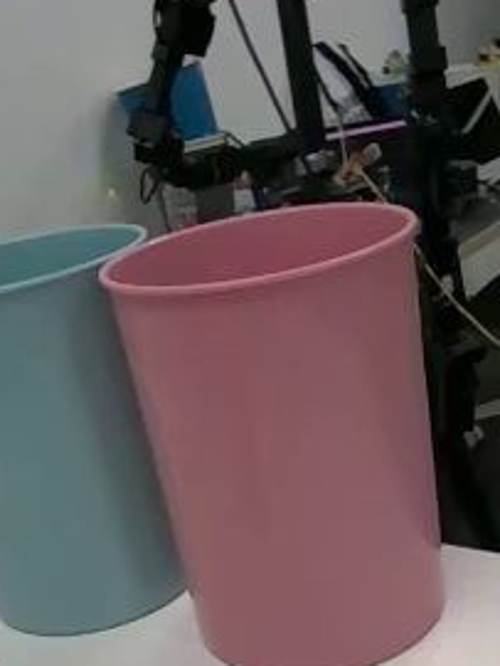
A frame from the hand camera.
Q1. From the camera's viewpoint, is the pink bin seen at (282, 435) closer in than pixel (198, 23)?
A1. Yes

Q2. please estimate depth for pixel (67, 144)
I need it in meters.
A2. 2.125 m or so.

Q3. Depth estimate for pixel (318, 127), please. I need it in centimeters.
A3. 110.2 cm or so.

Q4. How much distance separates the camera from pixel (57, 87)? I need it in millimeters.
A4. It's about 2099 mm away.

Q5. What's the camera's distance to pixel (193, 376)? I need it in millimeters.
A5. 458 mm from the camera.

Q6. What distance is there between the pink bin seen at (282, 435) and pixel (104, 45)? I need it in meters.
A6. Roughly 1.900 m in a straight line.

